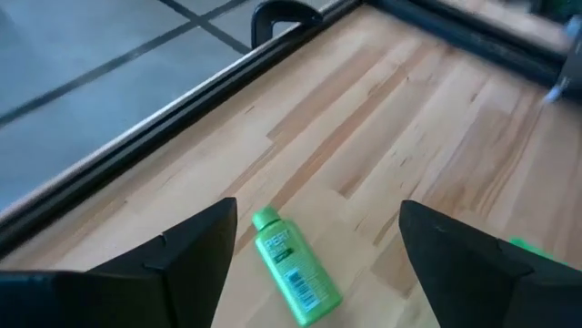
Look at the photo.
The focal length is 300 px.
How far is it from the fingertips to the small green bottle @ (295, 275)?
About 5.4 inches.

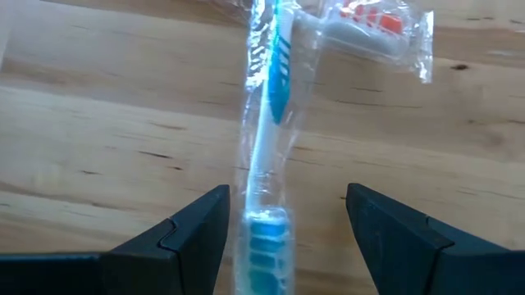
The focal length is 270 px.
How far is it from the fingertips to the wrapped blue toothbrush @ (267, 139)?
About 1.0 inches.

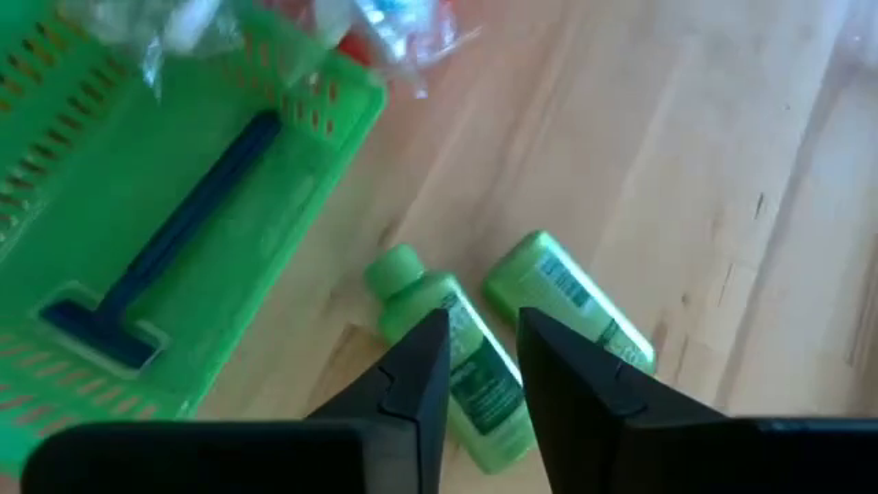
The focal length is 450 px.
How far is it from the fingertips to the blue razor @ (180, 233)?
About 5.3 inches.

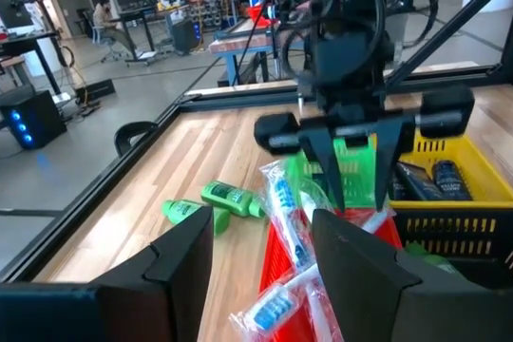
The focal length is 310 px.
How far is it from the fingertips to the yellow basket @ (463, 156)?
About 14.8 inches.

